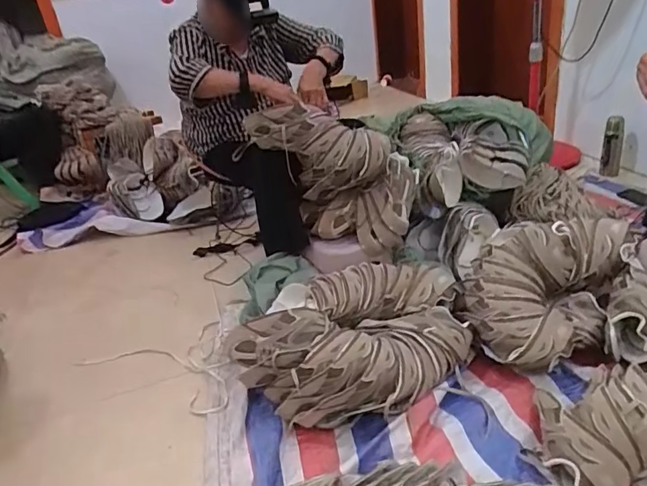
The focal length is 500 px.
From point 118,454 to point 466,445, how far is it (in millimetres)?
779

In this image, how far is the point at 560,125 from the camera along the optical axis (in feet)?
7.575

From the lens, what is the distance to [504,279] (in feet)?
3.623

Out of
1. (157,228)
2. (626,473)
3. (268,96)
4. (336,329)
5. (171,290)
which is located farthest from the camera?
(157,228)

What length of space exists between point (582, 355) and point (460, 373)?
0.865 feet

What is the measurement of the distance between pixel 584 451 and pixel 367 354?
413mm

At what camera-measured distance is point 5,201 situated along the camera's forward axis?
2427mm

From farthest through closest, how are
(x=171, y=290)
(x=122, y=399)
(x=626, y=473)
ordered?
1. (x=171, y=290)
2. (x=122, y=399)
3. (x=626, y=473)

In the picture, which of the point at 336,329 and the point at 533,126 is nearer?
the point at 336,329

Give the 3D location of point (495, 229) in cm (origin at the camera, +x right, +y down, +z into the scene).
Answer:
(51.6, -4.1, 147.9)

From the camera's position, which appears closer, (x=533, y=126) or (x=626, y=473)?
(x=626, y=473)

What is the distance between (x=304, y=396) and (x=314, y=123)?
65.9cm

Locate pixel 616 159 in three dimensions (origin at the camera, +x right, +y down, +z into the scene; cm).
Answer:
(119.7, -34.1, 199.5)

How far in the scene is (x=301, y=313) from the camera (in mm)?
1071

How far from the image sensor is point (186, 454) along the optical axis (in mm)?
1104

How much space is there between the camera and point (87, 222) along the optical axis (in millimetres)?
2233

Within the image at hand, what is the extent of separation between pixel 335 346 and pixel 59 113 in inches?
81.62

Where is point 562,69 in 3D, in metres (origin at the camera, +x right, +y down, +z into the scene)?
(1.037, -0.752, 2.129)

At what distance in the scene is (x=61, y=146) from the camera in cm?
251.4

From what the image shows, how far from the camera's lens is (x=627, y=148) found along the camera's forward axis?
1981mm

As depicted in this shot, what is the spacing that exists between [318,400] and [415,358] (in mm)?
221

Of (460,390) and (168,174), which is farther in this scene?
(168,174)

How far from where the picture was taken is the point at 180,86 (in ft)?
4.471
